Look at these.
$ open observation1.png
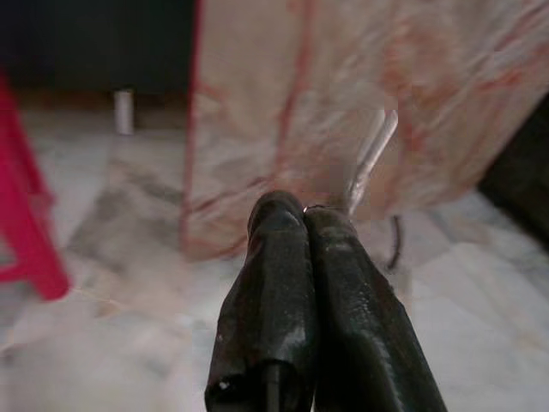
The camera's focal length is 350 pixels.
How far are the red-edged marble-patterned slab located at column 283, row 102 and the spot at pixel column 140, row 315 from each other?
0.581 metres
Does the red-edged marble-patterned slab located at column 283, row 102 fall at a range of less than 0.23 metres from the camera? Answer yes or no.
no
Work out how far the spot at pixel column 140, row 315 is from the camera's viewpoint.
0.785 metres
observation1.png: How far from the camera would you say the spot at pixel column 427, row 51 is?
0.550 metres
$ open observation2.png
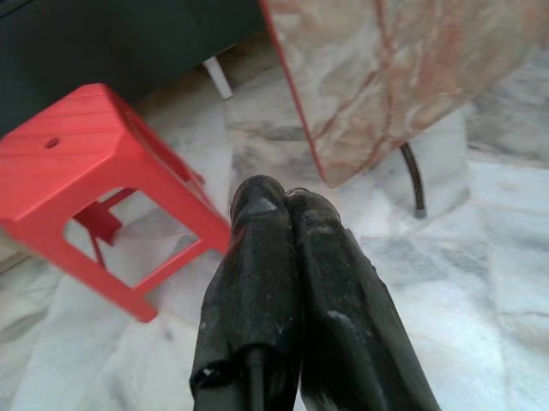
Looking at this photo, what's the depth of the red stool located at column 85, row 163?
0.587 metres
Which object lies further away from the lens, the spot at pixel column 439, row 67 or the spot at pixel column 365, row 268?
the spot at pixel column 439, row 67
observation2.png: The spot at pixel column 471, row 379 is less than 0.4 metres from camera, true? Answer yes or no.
no
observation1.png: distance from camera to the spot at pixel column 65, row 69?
0.898 metres
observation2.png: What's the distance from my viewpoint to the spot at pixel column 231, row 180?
1.063 metres
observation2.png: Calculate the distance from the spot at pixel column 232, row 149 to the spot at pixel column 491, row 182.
0.728 metres
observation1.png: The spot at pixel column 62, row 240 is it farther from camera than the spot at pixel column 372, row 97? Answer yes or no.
yes
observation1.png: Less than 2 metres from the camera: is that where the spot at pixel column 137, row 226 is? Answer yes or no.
yes
